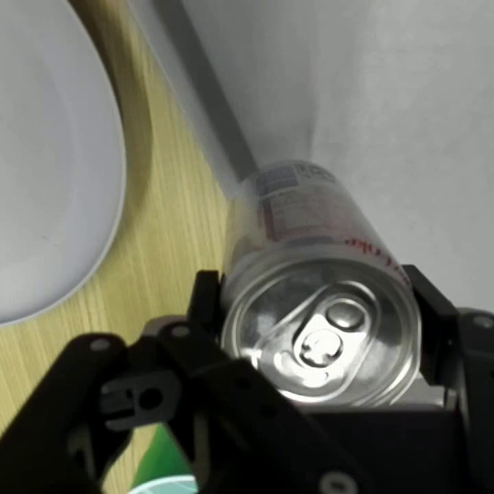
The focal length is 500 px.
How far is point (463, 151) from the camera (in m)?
0.262
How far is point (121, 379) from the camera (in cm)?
10.8
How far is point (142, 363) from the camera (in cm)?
11.5
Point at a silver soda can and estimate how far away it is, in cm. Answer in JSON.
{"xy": [320, 306], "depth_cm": 13.6}
